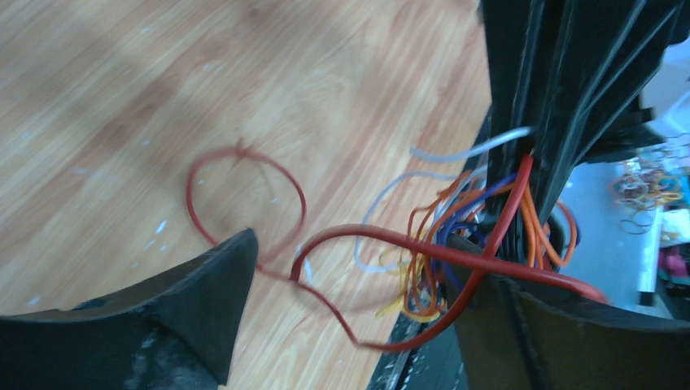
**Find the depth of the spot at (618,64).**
109 millimeters

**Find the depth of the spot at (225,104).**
253 millimeters

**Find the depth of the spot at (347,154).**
312 millimeters

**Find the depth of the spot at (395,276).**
332 millimeters

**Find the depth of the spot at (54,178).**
193 millimeters

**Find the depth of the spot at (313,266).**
282 millimeters

